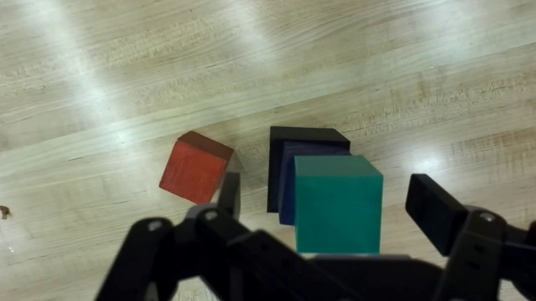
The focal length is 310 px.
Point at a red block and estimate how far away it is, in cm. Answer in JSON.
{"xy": [199, 157], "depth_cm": 27.7}
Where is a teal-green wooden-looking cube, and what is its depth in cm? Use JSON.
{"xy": [339, 181], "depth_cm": 16.0}
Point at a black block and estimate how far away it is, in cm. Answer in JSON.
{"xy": [320, 136], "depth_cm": 26.9}
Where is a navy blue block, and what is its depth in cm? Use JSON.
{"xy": [295, 149], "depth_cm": 23.4}
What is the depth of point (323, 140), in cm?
25.3
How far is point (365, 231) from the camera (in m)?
0.163
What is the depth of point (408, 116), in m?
0.310
